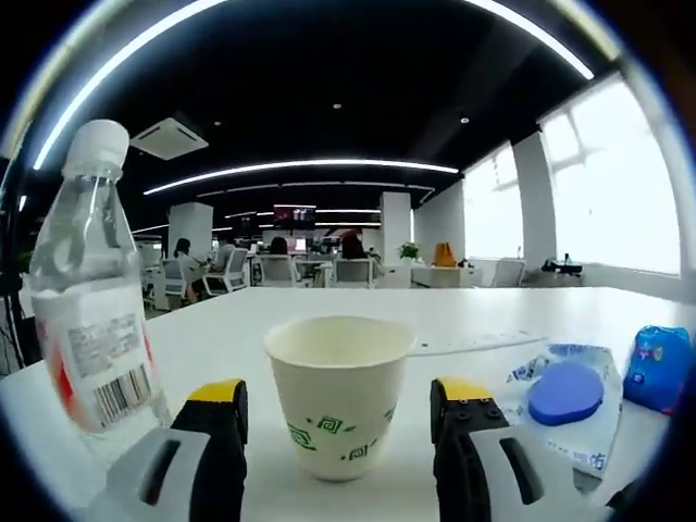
Which is nearer in depth, point (421, 161) or the paper cup at (340, 394)?
The paper cup at (340, 394).
How far back from the lens is point (525, 224)?
2.51 meters.
I need to know: is point (181, 115) nearer the camera than point (214, 203) is?
Yes.
How much distance lies between the paper cup at (340, 394) and point (421, 161), point to point?
4.77 meters.
